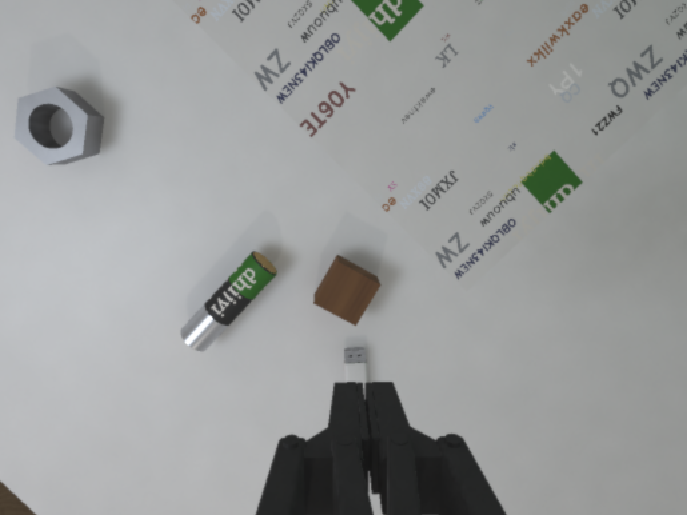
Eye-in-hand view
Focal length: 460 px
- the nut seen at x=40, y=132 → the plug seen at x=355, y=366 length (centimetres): 24
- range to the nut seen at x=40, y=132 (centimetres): 26
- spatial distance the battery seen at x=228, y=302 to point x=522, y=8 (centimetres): 25
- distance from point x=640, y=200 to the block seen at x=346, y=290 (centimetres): 20
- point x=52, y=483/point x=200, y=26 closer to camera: point x=200, y=26
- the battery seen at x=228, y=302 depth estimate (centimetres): 28
